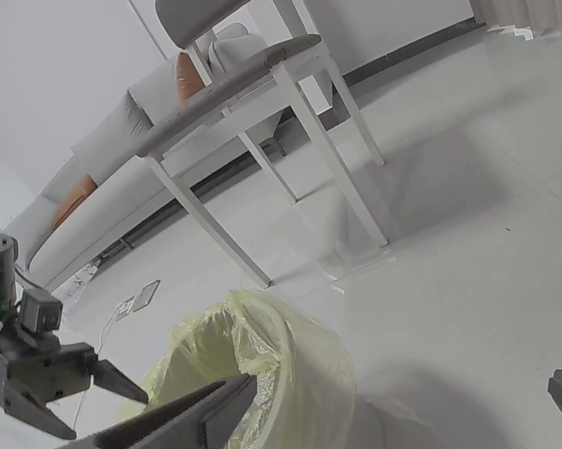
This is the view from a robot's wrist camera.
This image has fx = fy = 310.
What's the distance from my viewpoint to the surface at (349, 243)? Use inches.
around 29.1 in

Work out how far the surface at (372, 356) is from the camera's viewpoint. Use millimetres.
around 478 mm

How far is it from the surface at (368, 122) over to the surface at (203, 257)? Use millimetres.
around 867 mm

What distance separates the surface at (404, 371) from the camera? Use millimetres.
around 420 mm

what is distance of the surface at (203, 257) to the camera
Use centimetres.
around 122.7 cm

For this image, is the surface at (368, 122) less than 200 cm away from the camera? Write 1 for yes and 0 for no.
1

